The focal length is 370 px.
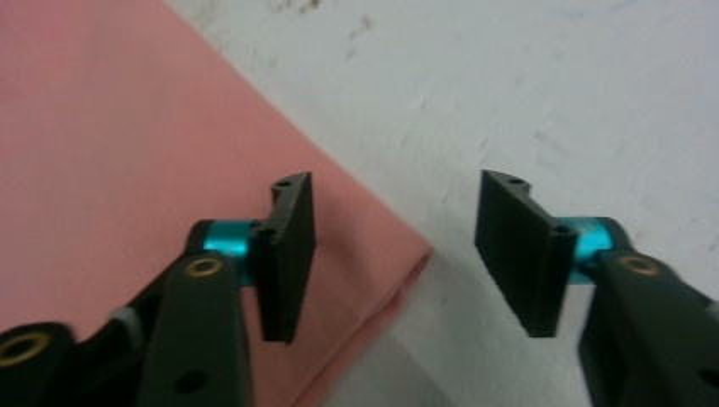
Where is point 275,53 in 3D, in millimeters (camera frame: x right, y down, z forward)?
(-37, -69, 167)

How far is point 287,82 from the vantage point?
0.157 m

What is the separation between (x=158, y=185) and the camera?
11.9cm

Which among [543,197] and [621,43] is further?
[621,43]

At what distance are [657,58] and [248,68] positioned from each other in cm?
16.8

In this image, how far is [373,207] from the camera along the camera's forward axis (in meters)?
0.119

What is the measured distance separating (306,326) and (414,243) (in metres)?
0.044

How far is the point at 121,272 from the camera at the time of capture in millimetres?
101

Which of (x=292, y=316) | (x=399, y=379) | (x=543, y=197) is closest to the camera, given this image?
(x=292, y=316)

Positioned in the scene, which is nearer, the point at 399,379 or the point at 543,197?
the point at 399,379

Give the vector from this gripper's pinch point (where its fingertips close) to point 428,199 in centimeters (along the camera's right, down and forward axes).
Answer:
(1.5, -1.0, 1.2)

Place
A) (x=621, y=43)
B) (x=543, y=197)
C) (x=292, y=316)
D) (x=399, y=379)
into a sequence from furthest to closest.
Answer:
(x=621, y=43)
(x=543, y=197)
(x=399, y=379)
(x=292, y=316)

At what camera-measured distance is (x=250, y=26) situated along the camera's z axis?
17.8cm

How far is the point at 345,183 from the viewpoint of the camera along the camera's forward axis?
0.116 m

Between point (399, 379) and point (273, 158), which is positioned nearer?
point (399, 379)

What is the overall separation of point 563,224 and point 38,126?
18.6 cm

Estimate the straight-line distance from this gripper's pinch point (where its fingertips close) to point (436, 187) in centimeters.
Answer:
2.7

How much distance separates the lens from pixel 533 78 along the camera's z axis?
0.145 metres

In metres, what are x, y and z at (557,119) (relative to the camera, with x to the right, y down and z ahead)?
(0.073, -0.031, 0.135)

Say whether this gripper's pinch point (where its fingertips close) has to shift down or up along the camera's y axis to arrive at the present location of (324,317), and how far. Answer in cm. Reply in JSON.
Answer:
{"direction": "down", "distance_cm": 2.0}

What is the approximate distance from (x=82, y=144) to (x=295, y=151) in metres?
0.082

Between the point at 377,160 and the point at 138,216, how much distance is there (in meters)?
0.080

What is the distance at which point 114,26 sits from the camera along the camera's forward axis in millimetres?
177

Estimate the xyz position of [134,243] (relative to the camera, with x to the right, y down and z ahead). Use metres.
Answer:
(-0.065, 0.011, 0.106)

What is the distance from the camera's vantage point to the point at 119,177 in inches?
4.85

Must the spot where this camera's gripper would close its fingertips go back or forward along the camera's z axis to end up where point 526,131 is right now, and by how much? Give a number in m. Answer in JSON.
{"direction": "forward", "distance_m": 0.021}
